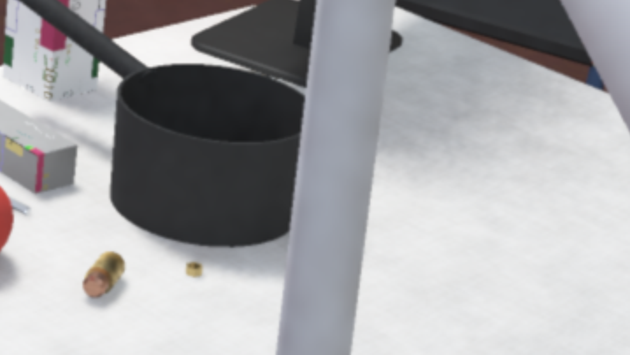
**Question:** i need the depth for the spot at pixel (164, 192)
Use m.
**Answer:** 1.36 meters.

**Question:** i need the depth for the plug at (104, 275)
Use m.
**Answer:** 1.27 meters.

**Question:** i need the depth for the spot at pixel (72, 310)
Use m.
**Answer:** 1.25 meters.

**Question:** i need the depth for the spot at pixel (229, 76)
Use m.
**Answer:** 1.49 meters.

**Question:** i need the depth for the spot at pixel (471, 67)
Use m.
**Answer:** 1.86 meters.

